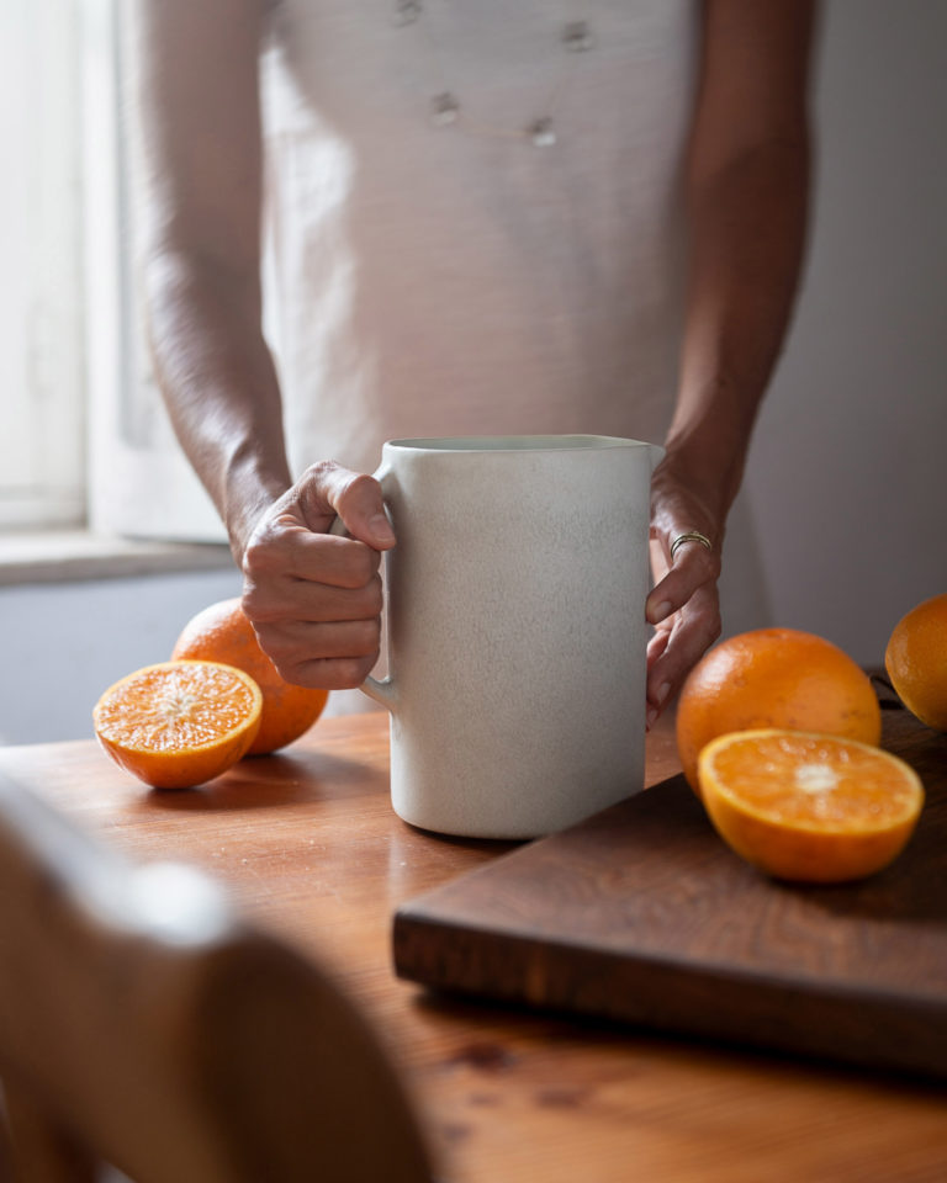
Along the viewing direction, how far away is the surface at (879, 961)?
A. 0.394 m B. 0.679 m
B
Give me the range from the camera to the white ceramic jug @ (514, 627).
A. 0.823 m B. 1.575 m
A
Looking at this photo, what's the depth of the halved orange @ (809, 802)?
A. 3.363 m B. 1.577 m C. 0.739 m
C
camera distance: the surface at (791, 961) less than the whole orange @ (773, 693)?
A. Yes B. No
A
